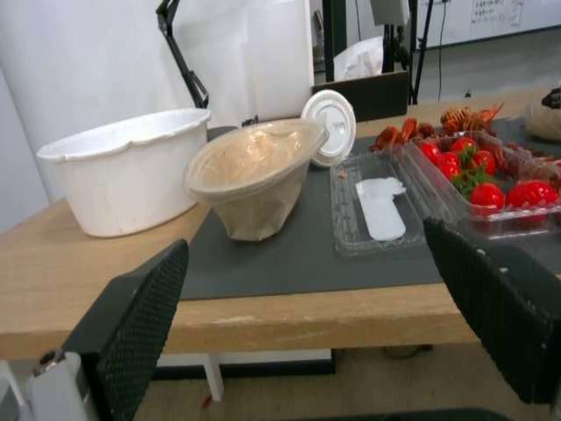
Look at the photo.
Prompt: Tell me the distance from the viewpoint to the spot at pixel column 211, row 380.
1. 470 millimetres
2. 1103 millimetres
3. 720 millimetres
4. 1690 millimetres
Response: 2

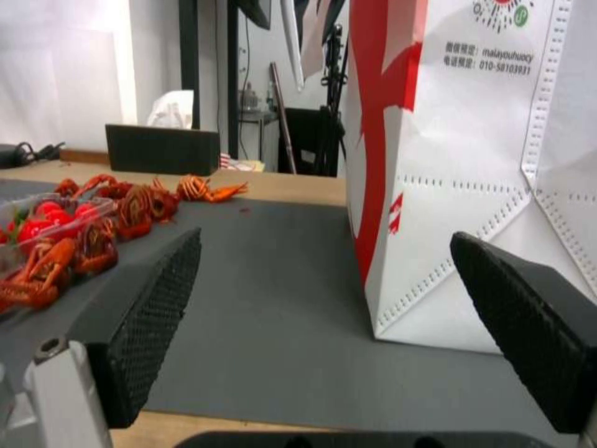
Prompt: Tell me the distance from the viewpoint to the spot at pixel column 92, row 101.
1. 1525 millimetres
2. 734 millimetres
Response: 2

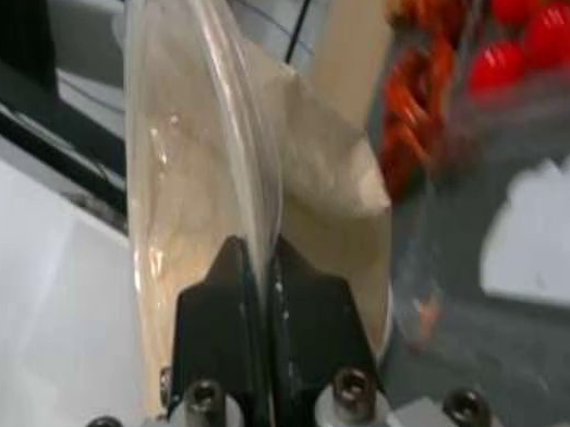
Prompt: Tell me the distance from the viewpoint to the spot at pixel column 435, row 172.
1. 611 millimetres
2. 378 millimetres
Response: 2

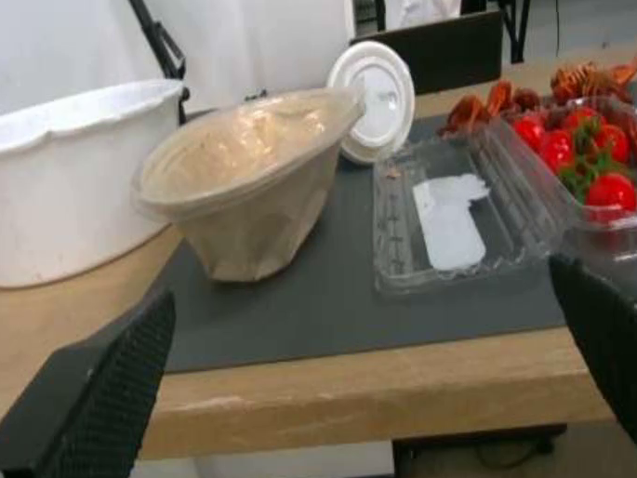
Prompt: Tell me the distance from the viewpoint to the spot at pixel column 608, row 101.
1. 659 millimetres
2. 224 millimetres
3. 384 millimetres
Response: 3

